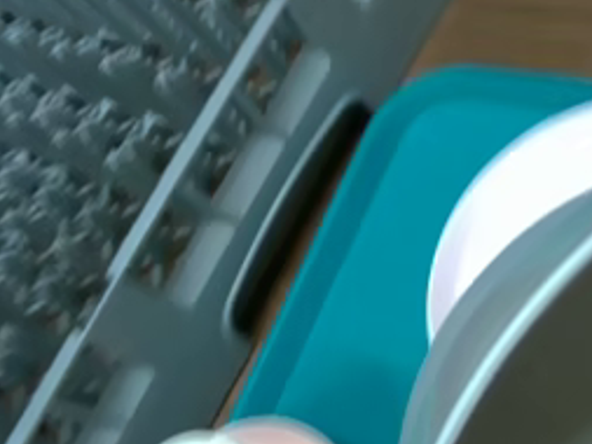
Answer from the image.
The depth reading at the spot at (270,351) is 40.5 cm.
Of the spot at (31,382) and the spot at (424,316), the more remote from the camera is the spot at (31,382).
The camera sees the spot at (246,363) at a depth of 42.9 cm.
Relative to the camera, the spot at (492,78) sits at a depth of 40.6 cm.
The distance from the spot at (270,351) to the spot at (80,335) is 9.8 cm.
